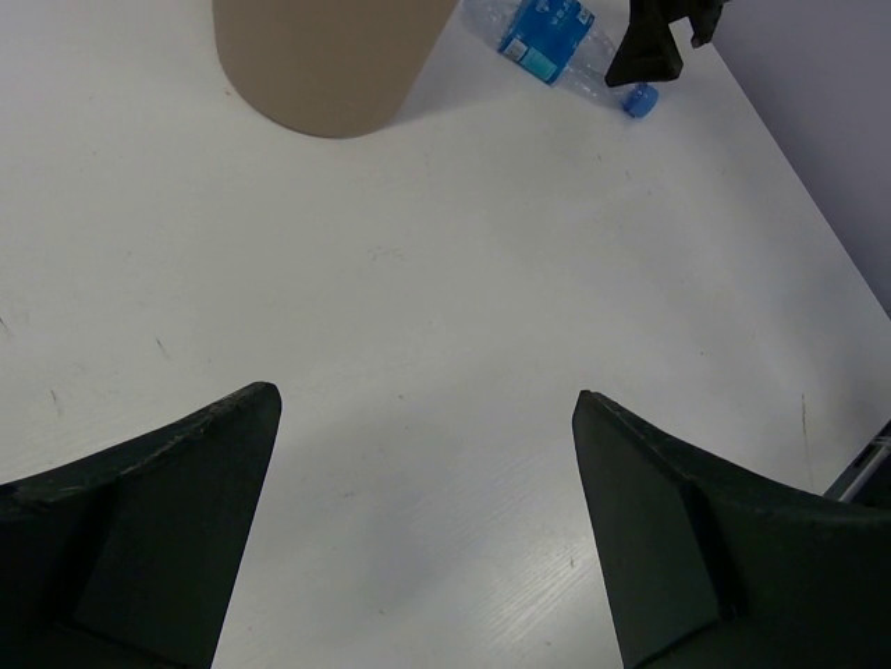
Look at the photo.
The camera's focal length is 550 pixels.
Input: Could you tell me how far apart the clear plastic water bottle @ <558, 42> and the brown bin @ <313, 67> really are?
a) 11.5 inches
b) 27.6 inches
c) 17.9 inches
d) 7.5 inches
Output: a
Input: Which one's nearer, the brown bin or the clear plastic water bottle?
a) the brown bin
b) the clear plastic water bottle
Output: a
